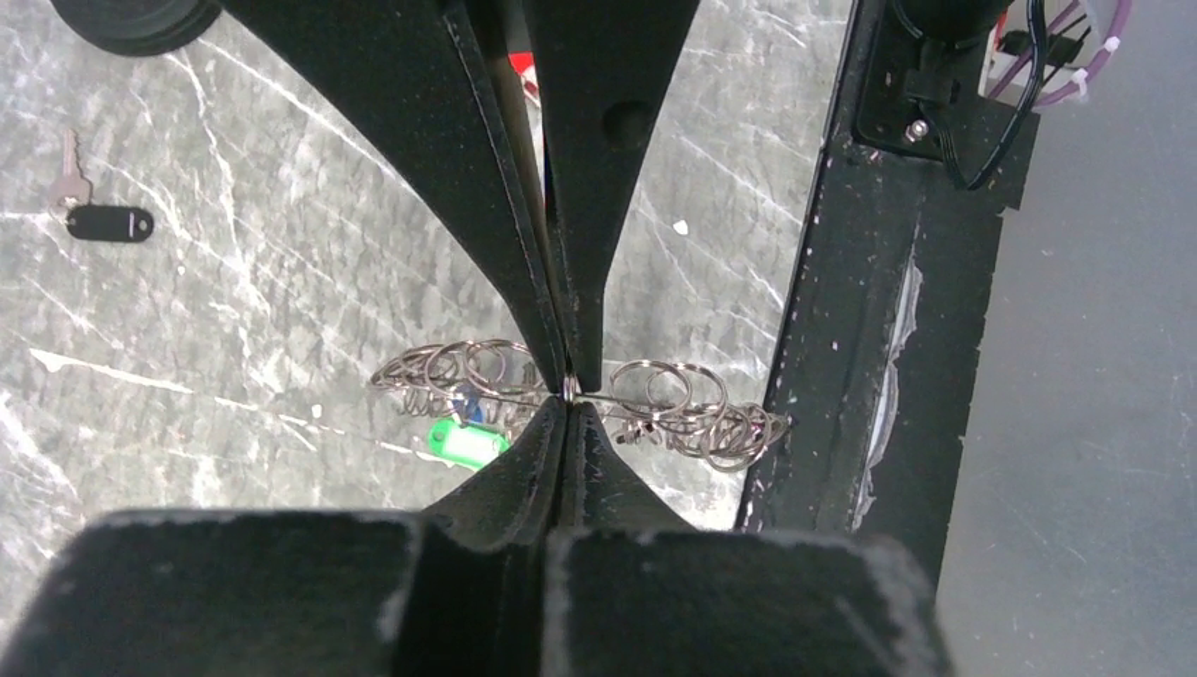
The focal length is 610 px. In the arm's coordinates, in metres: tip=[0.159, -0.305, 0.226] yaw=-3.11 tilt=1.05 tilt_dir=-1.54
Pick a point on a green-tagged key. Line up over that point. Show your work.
Green-tagged key: at (472, 444)
Going straight down, the gripper lands at: (583, 432)
Offset right in the image ≈ -0.064 m
Offset up in the image ≈ -0.009 m
Image right, in the arm's axes = (cos(yaw), sin(yaw)) = (cos(-3.11), sin(-3.11)) = (-1.000, -0.032)
Image up, in the arm's axes = (-sin(yaw), cos(yaw)) = (0.032, -1.000)
Move = offset right × image right + offset up × image up = -0.064 × (-1.000, -0.032) + (-0.009) × (0.032, -1.000) = (0.064, 0.011) m
Target = tip + move = (0.159, -0.305) + (0.064, 0.011) = (0.223, -0.294) m
Distance to move = √(0.064² + 0.011²) = 0.065 m
Lined up already (within 0.02 m)? 0.065 ≥ 0.02, so no
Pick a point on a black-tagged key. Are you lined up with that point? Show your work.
Black-tagged key: at (98, 222)
Going straight down, the gripper lands at: (583, 432)
Offset right in the image ≈ -0.296 m
Offset up in the image ≈ 0.120 m
Image right, in the arm's axes = (cos(yaw), sin(yaw)) = (cos(-3.11), sin(-3.11)) = (-1.000, -0.032)
Image up, in the arm's axes = (-sin(yaw), cos(yaw)) = (0.032, -1.000)
Move = offset right × image right + offset up × image up = -0.296 × (-1.000, -0.032) + 0.120 × (0.032, -1.000) = (0.300, -0.111) m
Target = tip + move = (0.159, -0.305) + (0.300, -0.111) = (0.459, -0.416) m
Distance to move = √(0.300² + (-0.111)²) = 0.320 m
Lined up (within 0.02 m)? 0.320 ≥ 0.02, so no
